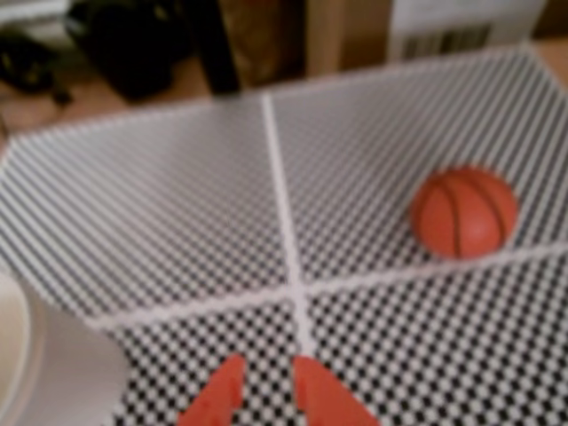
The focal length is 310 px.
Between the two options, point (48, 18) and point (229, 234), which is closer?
point (229, 234)

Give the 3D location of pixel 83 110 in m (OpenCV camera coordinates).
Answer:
(-0.721, -0.388, 1.121)

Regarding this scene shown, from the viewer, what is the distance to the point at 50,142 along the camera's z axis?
297 millimetres

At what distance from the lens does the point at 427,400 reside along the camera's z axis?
18.1 centimetres

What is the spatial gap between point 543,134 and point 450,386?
0.755ft

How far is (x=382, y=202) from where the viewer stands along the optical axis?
24.6cm

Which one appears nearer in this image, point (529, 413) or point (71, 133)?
point (529, 413)

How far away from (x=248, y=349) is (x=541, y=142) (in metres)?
0.293

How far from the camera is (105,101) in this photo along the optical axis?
1133mm

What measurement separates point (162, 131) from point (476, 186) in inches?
10.30

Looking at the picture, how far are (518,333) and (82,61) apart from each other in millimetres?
1641

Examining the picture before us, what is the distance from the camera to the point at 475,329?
197mm

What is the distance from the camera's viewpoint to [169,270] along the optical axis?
23.2cm

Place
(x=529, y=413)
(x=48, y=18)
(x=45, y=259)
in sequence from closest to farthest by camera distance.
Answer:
1. (x=529, y=413)
2. (x=45, y=259)
3. (x=48, y=18)

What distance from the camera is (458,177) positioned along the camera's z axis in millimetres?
186

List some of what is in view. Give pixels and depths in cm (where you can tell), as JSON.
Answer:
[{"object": "cup", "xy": [63, 372]}, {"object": "basketball", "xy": [463, 211], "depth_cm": 17.7}]

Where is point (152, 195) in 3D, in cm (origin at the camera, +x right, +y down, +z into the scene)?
(-11.1, -1.8, 26.3)

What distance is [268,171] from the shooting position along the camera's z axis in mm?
266
